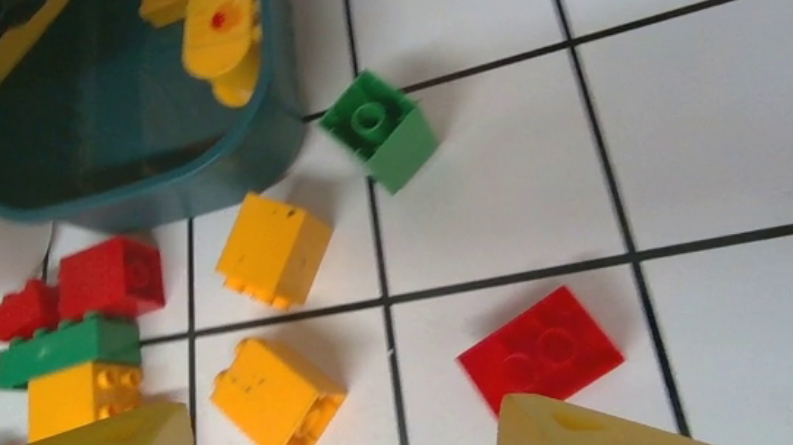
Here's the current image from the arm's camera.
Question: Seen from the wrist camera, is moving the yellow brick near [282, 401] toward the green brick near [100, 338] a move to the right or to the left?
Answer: left

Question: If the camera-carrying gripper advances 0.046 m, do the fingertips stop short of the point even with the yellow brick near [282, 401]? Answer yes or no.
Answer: Yes.

